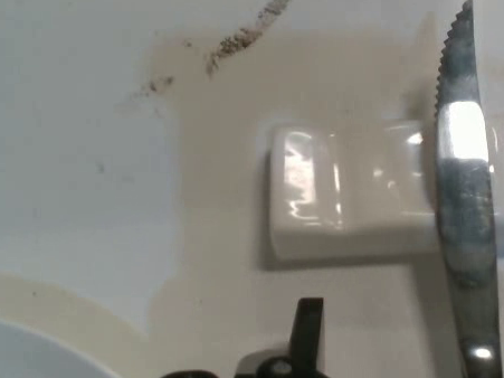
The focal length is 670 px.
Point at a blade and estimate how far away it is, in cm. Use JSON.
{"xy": [465, 213], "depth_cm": 20.5}
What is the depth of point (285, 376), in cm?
12.7
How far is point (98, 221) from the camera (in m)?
0.23
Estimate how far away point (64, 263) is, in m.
0.22
